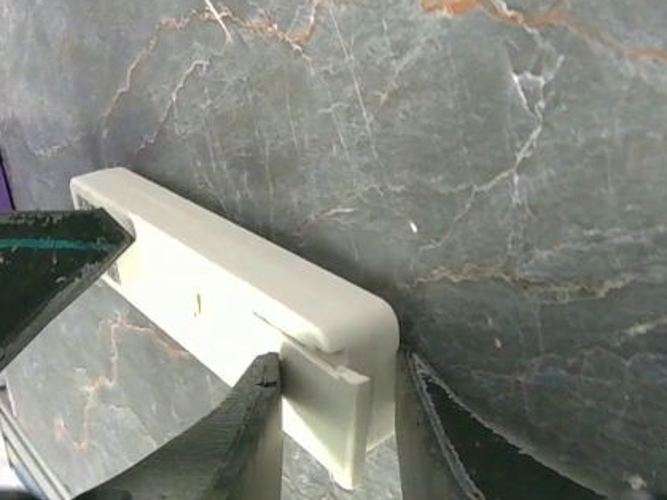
Between pixel (x=273, y=136) and pixel (x=72, y=70), what's closest to the camera?

Pixel (x=273, y=136)

I want to know how far pixel (x=591, y=343) is from the camera. Report lengths in centimetres.

11.4 centimetres

Would pixel (x=48, y=155) be more than 65 centimetres from the camera in this shot? True or false?

False

What is the depth value of pixel (x=327, y=120)? Report lengths in centimetres.

15.7 centimetres

Which is the more distant of pixel (x=333, y=451) and pixel (x=624, y=78)?

Pixel (x=333, y=451)

Quick check: how far is pixel (x=273, y=136) from pixel (x=327, y=120)? Report lengths in centimetres.

2.3 centimetres

